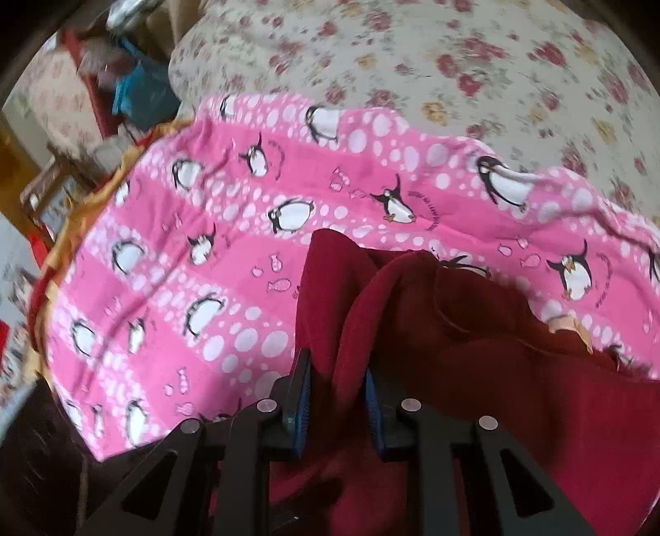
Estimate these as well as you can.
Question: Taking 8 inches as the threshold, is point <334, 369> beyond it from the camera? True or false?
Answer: False.

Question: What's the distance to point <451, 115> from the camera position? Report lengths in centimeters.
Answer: Roughly 17.0 centimeters.

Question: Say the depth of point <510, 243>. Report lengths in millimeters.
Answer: Roughly 184 millimeters.

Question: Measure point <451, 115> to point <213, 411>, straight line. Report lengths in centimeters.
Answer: Roughly 32.7 centimeters.

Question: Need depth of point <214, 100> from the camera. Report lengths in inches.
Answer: Roughly 11.6 inches.

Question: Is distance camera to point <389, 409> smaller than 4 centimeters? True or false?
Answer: False.

